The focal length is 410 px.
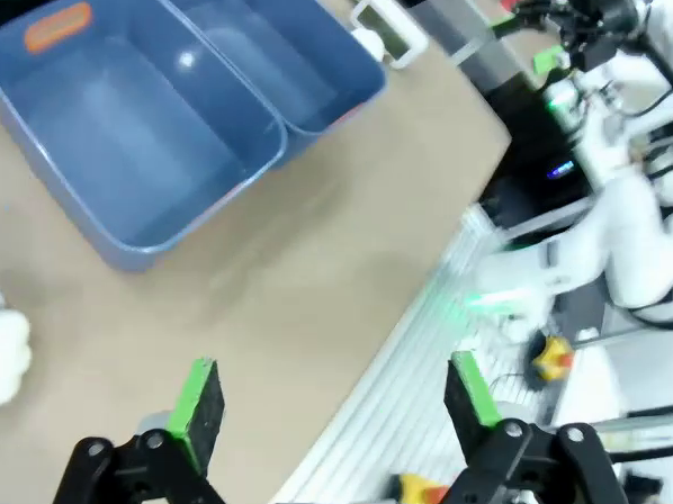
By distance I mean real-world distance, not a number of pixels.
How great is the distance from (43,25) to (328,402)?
0.501 meters

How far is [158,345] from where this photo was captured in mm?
345

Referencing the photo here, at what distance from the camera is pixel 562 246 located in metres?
0.706

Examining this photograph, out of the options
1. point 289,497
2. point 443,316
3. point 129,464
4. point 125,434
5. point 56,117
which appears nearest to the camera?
point 129,464

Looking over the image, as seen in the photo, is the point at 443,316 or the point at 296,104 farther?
the point at 443,316

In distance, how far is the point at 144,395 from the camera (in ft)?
1.061

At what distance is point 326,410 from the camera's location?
1.378 ft

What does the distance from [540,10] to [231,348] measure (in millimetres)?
515

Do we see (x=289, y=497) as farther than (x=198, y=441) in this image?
Yes

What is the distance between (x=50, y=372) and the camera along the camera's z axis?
0.280 metres

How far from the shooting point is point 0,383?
223mm

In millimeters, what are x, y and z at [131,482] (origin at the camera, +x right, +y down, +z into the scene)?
(-53, 60, 85)

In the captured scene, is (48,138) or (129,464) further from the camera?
(48,138)

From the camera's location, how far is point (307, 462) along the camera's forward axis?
537mm

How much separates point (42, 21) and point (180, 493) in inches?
17.03

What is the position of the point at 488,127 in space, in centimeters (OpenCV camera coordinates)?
(32.9, -26.9, 81.2)

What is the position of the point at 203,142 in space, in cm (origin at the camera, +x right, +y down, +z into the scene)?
(-14.8, -12.2, 42.6)

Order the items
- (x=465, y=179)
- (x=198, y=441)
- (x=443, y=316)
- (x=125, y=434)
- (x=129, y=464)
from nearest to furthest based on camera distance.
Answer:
(x=129, y=464), (x=198, y=441), (x=125, y=434), (x=465, y=179), (x=443, y=316)

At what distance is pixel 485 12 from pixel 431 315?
1.344 m

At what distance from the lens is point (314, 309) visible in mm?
450

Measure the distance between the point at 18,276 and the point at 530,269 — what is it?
0.820 meters

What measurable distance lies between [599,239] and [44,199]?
0.828 meters

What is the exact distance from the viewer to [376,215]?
0.544m
